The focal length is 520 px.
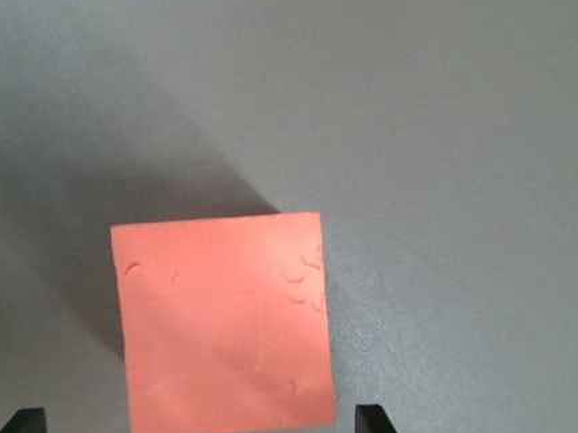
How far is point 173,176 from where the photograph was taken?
0.203 m

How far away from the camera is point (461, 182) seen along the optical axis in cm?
22.2

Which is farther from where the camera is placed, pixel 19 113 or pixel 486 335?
pixel 486 335

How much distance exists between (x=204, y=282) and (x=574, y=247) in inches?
6.52

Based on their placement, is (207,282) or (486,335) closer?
(207,282)

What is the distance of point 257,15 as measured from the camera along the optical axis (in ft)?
0.690

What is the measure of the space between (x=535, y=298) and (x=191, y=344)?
0.501 feet

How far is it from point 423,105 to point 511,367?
114mm

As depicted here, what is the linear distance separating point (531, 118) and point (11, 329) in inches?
8.94

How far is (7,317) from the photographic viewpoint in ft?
0.626

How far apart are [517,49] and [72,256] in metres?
0.201

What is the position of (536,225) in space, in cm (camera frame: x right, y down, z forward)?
(10.2, 0.4, 22.7)

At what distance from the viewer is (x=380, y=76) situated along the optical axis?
0.714 ft

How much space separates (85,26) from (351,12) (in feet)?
0.350

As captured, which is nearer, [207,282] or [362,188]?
[207,282]

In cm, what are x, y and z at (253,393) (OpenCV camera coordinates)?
(-1.0, 5.0, 14.7)

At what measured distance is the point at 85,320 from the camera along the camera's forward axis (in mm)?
196

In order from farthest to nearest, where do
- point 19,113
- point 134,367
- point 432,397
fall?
point 432,397 → point 19,113 → point 134,367

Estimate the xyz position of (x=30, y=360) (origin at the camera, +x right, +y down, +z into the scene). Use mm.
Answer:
(-100, 56, 192)

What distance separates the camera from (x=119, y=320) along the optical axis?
198 mm

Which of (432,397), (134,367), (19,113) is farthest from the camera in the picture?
(432,397)

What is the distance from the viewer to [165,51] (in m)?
0.204

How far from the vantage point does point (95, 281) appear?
0.197 m
